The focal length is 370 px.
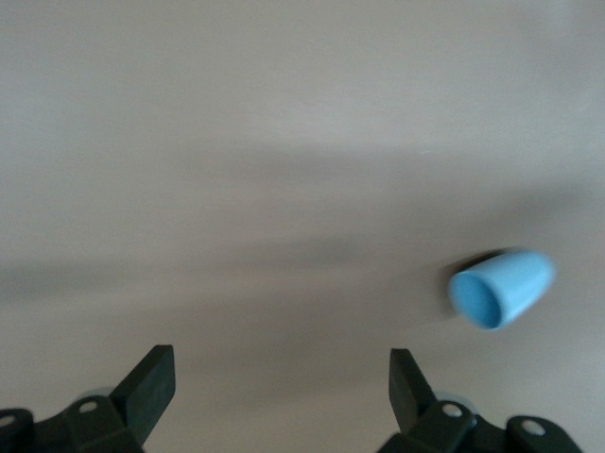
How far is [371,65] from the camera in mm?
372

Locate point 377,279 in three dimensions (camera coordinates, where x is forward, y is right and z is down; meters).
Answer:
(0.432, 0.085, 0.058)

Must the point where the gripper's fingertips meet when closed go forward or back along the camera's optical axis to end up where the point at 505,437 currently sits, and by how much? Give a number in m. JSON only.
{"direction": "back", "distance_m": 0.064}

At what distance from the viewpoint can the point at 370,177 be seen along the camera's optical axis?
1.310 feet

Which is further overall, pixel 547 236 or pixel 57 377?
pixel 547 236

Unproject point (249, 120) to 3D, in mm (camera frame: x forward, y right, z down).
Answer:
(339, -52, -102)

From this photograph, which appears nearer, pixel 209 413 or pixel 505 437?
pixel 505 437

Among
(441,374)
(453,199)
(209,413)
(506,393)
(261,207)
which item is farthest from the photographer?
(506,393)

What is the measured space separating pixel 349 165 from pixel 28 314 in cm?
32.2

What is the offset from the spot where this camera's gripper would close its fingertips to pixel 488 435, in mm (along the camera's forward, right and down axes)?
(-62, 62, -5)

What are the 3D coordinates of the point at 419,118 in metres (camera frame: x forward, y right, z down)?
(0.406, 0.127, -0.125)

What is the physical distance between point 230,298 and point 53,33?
0.263 metres

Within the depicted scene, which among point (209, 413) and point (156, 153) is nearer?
point (156, 153)

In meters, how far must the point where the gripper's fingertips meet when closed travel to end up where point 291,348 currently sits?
0.254

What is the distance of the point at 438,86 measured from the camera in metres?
0.407

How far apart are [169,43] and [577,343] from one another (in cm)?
74.0

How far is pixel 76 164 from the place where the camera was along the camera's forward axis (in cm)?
29.5

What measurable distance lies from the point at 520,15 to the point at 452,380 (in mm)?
479

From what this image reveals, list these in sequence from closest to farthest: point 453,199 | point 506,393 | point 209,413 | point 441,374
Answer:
1. point 209,413
2. point 453,199
3. point 441,374
4. point 506,393

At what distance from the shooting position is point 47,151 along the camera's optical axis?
28.7 cm

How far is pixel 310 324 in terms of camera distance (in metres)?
0.411

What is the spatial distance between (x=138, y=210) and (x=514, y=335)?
0.546 meters

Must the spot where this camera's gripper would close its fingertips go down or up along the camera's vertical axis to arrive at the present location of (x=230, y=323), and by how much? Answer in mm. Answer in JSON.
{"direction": "down", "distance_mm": 33}

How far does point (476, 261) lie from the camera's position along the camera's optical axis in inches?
19.14

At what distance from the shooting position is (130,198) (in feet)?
1.036

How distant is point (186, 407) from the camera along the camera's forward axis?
0.376 metres

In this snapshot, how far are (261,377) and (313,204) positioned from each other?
0.199 metres
